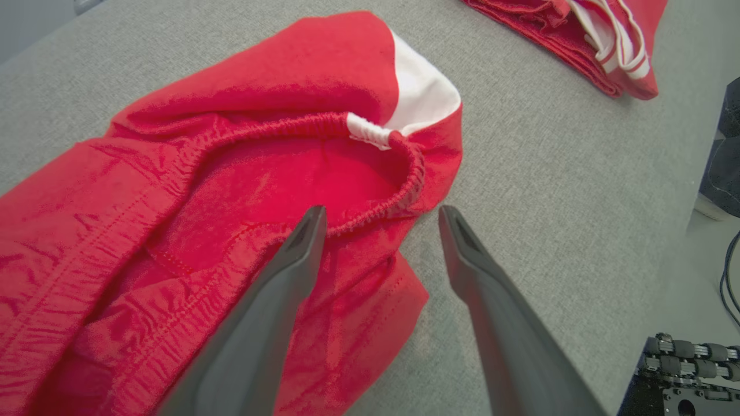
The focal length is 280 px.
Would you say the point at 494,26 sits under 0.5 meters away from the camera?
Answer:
Yep.
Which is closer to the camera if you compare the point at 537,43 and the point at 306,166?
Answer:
The point at 306,166.
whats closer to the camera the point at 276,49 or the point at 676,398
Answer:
The point at 276,49.
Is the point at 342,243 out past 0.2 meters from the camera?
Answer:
Nope.
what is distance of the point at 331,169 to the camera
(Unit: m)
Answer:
Around 0.137 meters.
